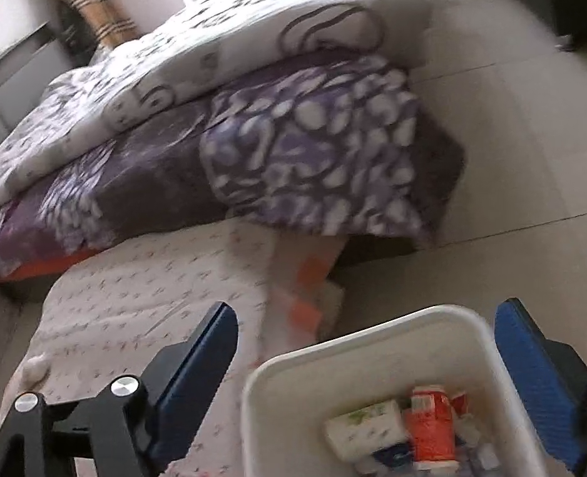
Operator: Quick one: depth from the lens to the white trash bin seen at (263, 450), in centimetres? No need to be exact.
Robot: 31 centimetres
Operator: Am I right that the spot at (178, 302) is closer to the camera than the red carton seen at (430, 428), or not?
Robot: no
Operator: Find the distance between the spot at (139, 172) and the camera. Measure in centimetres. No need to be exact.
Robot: 57 centimetres
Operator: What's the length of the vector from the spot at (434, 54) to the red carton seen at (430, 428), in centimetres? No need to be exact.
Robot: 111 centimetres
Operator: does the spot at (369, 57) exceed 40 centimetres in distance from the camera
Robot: yes
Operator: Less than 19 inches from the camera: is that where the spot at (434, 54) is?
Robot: no
